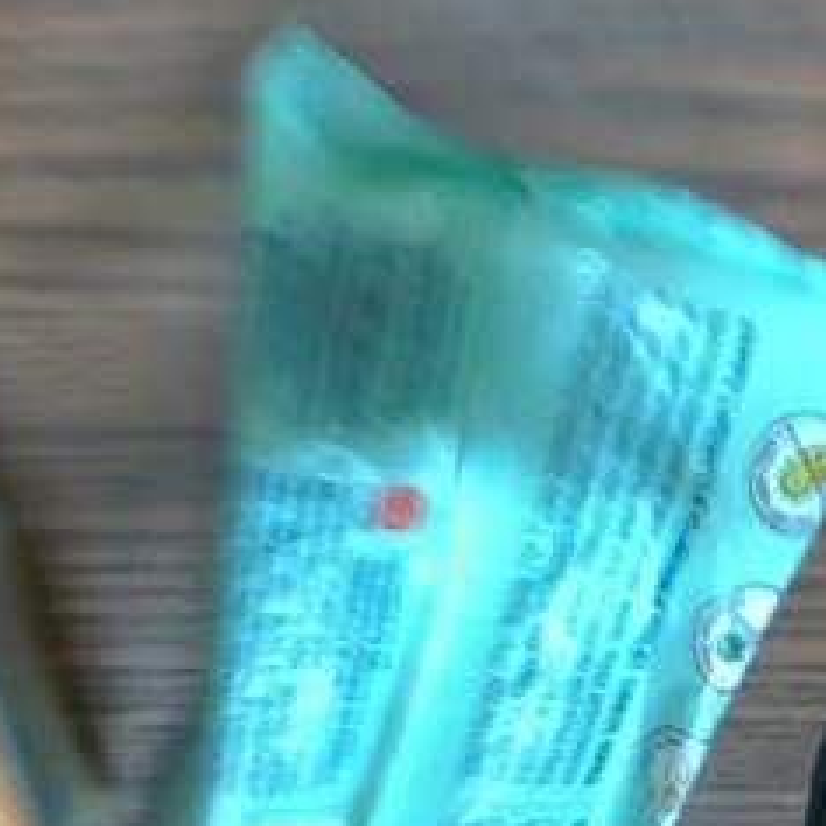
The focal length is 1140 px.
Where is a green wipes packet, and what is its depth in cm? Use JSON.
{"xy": [558, 372], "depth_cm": 12.2}
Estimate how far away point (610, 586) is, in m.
0.127
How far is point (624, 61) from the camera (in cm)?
14.4
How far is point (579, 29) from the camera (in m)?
0.143
